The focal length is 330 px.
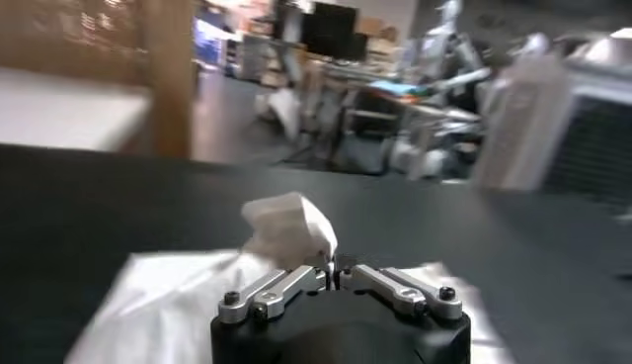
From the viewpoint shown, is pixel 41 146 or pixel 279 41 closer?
pixel 41 146

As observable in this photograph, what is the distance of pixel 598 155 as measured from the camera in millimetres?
1299

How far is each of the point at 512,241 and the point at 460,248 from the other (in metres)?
0.124

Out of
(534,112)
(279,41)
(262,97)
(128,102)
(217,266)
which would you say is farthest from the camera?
(262,97)

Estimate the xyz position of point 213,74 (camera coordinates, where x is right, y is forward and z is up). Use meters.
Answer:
(-1.851, 5.879, 2.030)

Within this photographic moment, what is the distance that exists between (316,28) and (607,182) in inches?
70.80

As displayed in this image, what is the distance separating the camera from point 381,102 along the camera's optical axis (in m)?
3.998

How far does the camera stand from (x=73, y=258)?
0.346 m

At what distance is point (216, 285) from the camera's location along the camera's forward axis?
0.344 m

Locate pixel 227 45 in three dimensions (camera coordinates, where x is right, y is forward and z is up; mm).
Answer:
(-1531, 5618, 2454)

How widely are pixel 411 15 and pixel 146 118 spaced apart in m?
5.977

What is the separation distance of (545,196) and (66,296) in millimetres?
956

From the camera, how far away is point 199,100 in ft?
13.846

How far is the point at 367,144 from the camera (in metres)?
3.710

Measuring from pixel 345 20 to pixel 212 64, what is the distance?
4.338 metres

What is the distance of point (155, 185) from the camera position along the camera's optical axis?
0.513 m

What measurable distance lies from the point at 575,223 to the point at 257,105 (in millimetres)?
3681

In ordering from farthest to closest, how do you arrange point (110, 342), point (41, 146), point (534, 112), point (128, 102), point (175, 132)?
1. point (534, 112)
2. point (175, 132)
3. point (128, 102)
4. point (41, 146)
5. point (110, 342)

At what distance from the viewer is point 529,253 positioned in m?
0.539

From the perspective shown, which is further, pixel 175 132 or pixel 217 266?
pixel 175 132

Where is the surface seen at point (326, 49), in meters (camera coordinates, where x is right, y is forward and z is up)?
(0.070, 2.205, 0.928)

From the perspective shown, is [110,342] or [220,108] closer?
[110,342]

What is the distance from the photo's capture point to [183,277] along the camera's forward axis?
35.0cm
